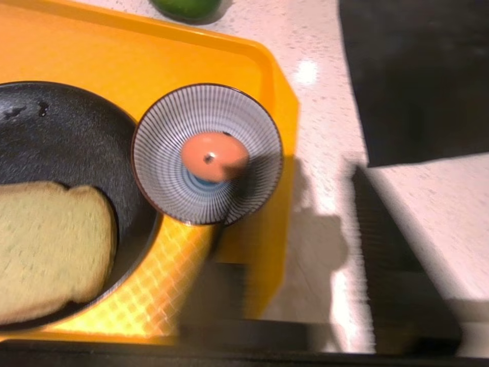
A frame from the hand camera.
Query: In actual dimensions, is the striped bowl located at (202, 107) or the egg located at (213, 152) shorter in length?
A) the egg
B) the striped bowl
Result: A) the egg
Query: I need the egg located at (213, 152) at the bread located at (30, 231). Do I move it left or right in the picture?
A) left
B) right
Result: A) left
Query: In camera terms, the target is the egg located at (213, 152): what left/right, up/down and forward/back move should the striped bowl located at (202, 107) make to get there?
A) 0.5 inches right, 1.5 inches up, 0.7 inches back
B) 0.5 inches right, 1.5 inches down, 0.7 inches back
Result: B) 0.5 inches right, 1.5 inches down, 0.7 inches back
